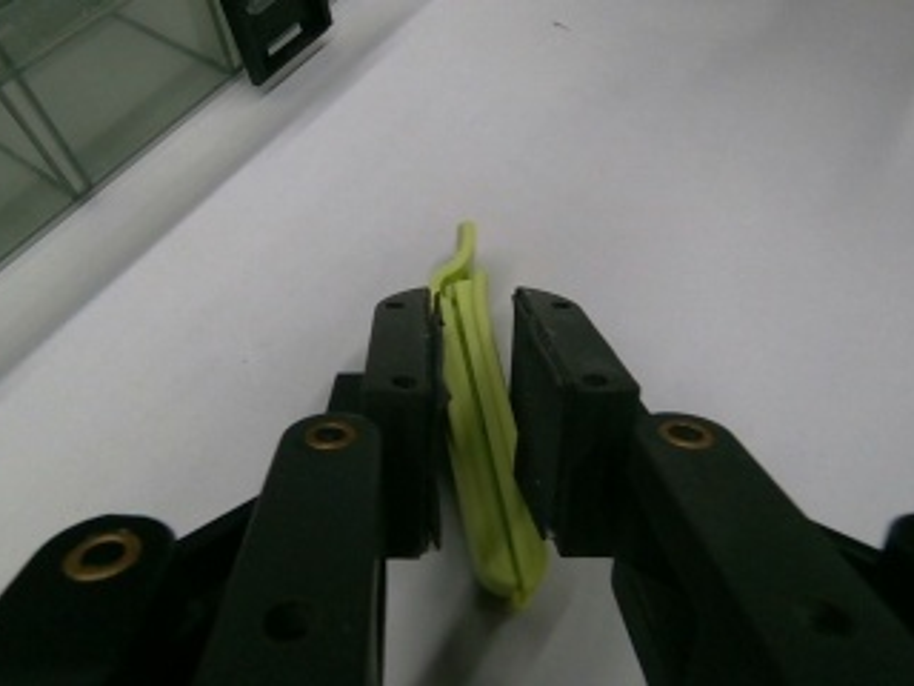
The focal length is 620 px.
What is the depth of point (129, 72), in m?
0.128
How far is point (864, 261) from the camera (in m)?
0.127
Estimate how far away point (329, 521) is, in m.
0.057
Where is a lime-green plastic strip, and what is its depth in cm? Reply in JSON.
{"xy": [484, 430], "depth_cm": 9.5}
